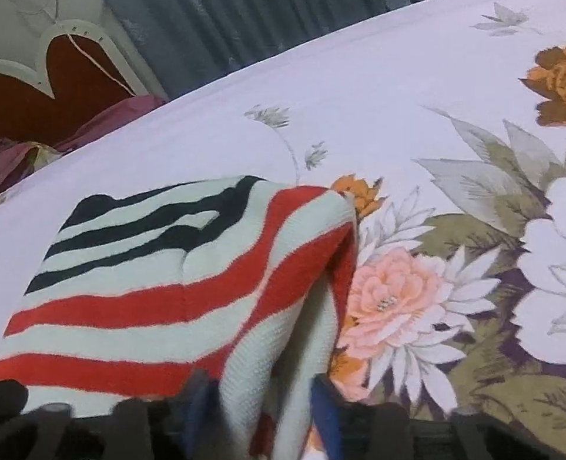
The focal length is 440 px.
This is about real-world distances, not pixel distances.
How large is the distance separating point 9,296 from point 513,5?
53.7 centimetres

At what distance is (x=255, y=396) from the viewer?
0.416ft

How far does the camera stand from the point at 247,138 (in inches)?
13.38

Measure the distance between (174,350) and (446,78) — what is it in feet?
0.821

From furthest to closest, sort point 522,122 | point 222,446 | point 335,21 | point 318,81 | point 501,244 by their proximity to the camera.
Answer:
point 335,21 → point 318,81 → point 522,122 → point 501,244 → point 222,446

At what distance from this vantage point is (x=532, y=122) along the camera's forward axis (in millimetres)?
216

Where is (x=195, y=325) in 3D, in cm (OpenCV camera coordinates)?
(-3.4, 3.7, 16.5)

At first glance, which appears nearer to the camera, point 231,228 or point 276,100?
point 231,228

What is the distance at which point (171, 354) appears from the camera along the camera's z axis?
16.0 centimetres

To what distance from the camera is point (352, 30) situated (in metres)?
0.401

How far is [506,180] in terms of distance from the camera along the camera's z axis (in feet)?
0.651

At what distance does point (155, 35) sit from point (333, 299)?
145.6cm

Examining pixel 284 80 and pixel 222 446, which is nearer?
pixel 222 446

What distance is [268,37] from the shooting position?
4.403 feet

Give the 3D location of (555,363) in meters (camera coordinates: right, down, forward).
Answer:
(0.099, 0.045, 0.130)

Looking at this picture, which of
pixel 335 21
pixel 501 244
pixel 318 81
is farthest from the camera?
pixel 335 21

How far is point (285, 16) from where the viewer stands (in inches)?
50.71

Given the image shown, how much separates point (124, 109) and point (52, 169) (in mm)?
1065

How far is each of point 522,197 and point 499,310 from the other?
0.063 metres

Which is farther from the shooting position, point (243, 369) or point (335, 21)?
point (335, 21)

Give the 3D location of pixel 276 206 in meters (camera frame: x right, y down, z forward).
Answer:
(-0.003, -0.011, 0.203)

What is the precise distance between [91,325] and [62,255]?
9.7cm

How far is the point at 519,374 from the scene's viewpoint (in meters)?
0.135
